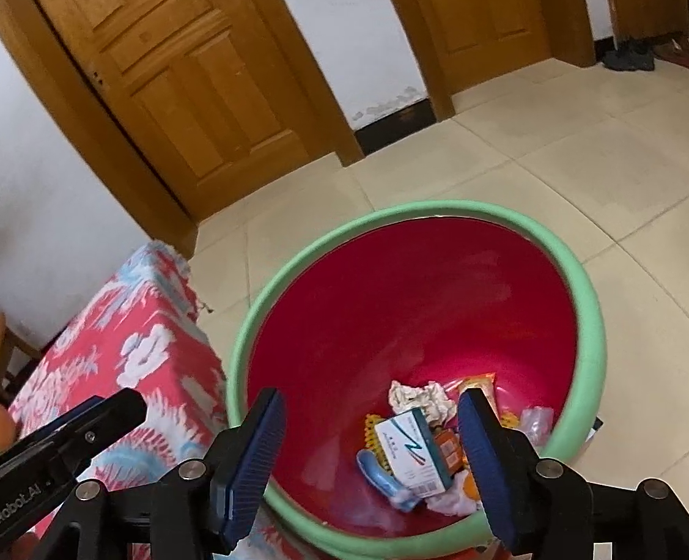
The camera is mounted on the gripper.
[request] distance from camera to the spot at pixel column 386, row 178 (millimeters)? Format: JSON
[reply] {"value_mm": 1354}
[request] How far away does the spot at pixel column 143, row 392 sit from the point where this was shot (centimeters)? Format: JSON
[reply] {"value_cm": 25.4}
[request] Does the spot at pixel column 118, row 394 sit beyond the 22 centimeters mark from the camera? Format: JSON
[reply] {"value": false}
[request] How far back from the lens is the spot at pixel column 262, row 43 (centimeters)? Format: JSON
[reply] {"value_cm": 132.2}
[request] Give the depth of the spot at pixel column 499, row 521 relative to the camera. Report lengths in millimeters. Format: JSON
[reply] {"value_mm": 64}
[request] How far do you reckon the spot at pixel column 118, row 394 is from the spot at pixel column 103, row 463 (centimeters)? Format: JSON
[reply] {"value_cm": 14.4}
